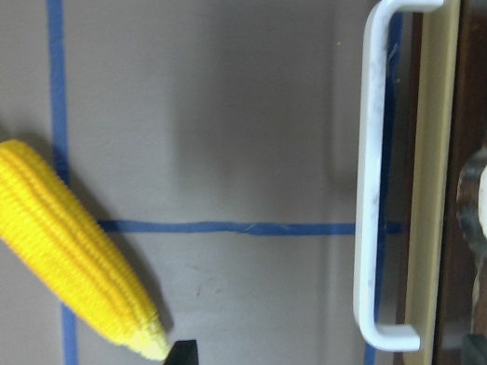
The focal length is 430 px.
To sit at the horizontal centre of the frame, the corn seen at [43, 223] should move right.
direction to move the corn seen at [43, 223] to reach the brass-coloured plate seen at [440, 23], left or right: right
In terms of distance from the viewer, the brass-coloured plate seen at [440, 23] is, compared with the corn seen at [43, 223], closer.
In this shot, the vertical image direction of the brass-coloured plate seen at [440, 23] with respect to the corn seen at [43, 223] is up.
